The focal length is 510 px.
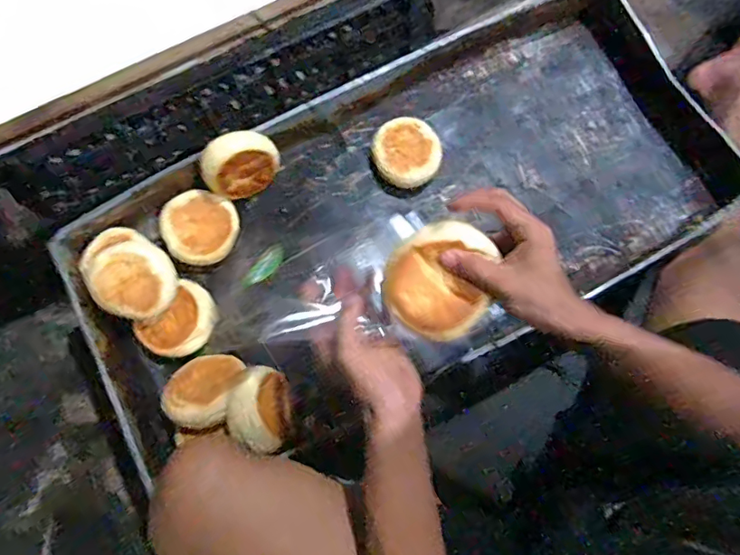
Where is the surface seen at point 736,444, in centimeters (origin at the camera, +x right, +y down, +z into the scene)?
(27.2, 12.4, 37.7)

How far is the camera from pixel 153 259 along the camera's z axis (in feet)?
2.07

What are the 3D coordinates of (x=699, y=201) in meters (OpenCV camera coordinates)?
(0.454, -0.105, 0.691)

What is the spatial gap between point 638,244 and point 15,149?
0.79 m

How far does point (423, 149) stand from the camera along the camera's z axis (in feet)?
2.22

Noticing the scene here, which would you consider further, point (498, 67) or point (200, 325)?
point (498, 67)

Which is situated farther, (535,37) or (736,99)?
(736,99)

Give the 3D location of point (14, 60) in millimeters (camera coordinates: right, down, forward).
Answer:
(-420, -258, 607)

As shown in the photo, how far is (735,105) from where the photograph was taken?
2.770 ft

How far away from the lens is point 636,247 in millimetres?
678

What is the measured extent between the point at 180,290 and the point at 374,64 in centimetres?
39.8

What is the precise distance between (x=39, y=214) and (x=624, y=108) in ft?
2.59

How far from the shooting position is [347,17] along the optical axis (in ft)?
2.16

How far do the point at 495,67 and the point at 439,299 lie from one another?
48.3 centimetres

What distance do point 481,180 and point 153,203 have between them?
1.469 feet

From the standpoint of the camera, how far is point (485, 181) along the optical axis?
27.93 inches

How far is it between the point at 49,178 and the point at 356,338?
477 millimetres

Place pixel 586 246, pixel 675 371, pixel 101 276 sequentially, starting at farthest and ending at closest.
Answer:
pixel 586 246 → pixel 101 276 → pixel 675 371

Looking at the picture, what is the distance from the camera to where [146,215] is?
0.69m

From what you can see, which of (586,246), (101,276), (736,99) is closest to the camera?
(101,276)

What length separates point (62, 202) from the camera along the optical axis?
0.64 metres

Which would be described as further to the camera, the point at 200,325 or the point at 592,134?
the point at 592,134

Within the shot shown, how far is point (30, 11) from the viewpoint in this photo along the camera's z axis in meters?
0.61
